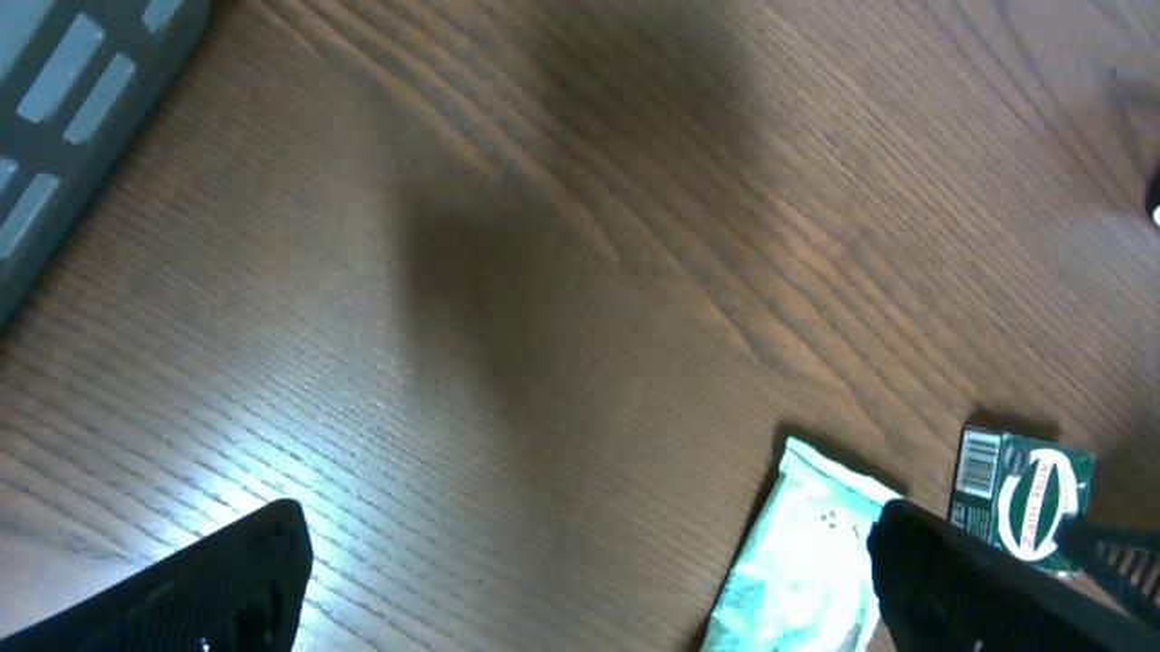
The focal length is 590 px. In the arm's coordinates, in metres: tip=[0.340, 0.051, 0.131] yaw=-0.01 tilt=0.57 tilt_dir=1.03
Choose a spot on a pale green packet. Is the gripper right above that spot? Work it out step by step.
Pale green packet: pixel (800, 600)
Spot straight below the gripper: (471, 421)
Offset right in the image ≈ 0.130 m
Offset up in the image ≈ -0.074 m
Image right, in the arm's axes = (cos(yaw), sin(yaw)) = (cos(-0.01), sin(-0.01)) = (1.000, -0.010)
Image up, in the arm's axes = (-sin(yaw), cos(yaw)) = (0.010, 1.000)
Move = offset right × image right + offset up × image up = 0.130 × (1.000, -0.010) + (-0.074) × (0.010, 1.000) = (0.129, -0.075) m
Goal = tip + move = (0.340, 0.051) + (0.129, -0.075) = (0.469, -0.024) m
Length of the move = √(0.129² + (-0.075)²) = 0.149 m
Lined up (within 0.02 m)? 0.149 ≥ 0.02, so no
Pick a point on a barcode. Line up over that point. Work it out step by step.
Barcode: pixel (981, 444)
Spot straight below the gripper: (471, 421)
Offset right in the image ≈ 0.249 m
Offset up in the image ≈ -0.019 m
Image right, in the arm's axes = (cos(yaw), sin(yaw)) = (cos(-0.01), sin(-0.01)) = (1.000, -0.010)
Image up, in the arm's axes = (-sin(yaw), cos(yaw)) = (0.010, 1.000)
Move = offset right × image right + offset up × image up = 0.249 × (1.000, -0.010) + (-0.019) × (0.010, 1.000) = (0.249, -0.021) m
Goal = tip + move = (0.340, 0.051) + (0.249, -0.021) = (0.589, 0.030) m
Length of the move = √(0.249² + (-0.021)²) = 0.250 m
Lined up before the move (within 0.02 m)? 0.250 ≥ 0.02, so no
